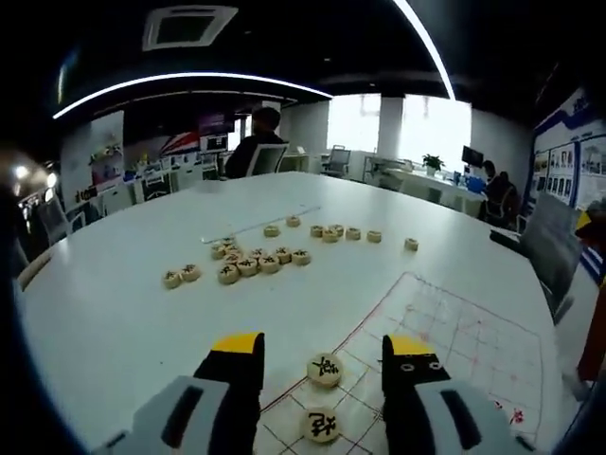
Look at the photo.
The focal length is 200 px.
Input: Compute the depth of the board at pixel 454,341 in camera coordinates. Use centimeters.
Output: 14.9
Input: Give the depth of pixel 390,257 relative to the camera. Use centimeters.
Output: 29.5
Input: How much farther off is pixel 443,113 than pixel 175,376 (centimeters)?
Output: 294.0
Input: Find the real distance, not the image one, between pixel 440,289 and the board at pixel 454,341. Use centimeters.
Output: 9.0
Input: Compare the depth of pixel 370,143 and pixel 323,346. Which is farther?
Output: pixel 370,143
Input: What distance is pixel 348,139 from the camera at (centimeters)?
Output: 474.5
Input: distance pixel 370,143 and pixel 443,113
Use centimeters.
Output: 205.6
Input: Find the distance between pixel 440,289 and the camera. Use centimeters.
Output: 22.7
